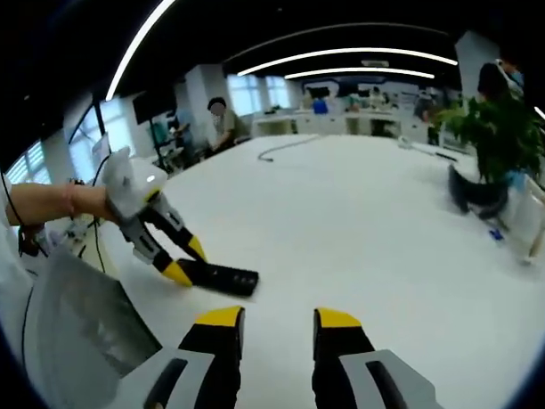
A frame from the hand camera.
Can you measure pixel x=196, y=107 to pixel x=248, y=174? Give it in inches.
146.0
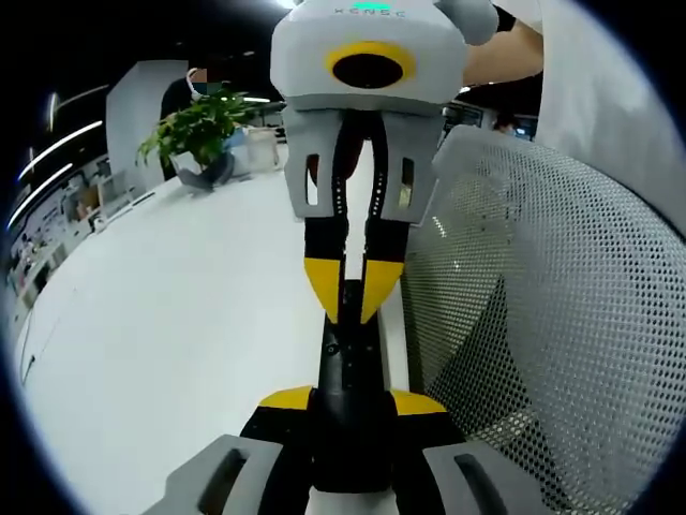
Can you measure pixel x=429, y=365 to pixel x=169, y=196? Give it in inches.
32.4
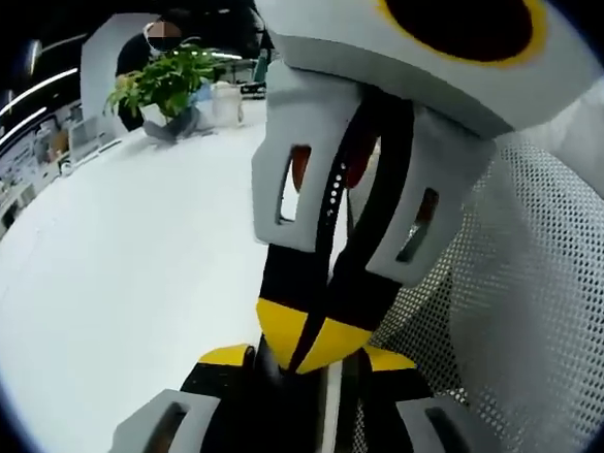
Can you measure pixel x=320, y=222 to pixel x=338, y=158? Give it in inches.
0.9
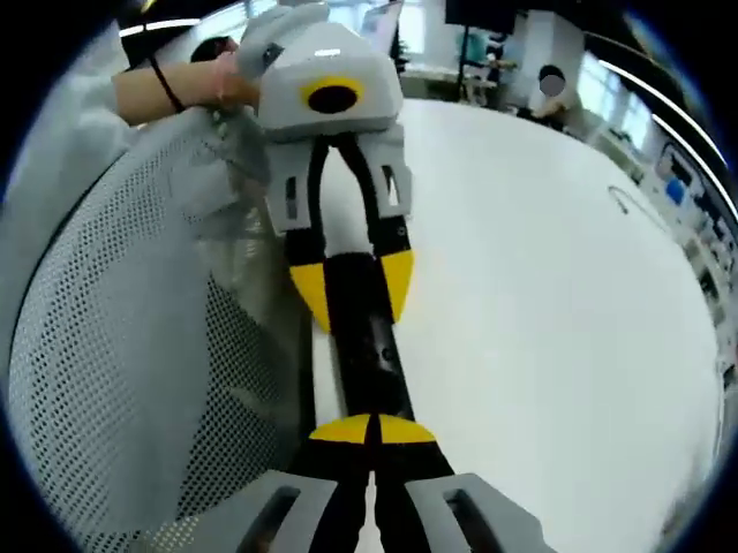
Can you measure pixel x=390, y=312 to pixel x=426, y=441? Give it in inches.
3.8
